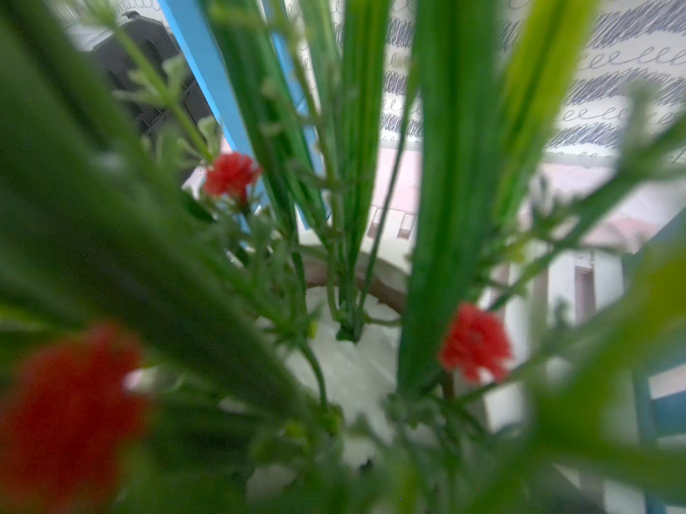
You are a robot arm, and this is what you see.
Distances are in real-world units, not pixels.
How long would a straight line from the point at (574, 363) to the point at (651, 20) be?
About 369 mm

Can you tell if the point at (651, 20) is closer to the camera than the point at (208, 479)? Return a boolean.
False

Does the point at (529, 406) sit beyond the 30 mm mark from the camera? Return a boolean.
True

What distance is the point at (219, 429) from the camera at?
About 82 mm

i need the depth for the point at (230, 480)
About 83 mm

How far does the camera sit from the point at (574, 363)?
About 67 mm

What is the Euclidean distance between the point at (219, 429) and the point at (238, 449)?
About 9 mm

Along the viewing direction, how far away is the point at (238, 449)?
About 86 mm

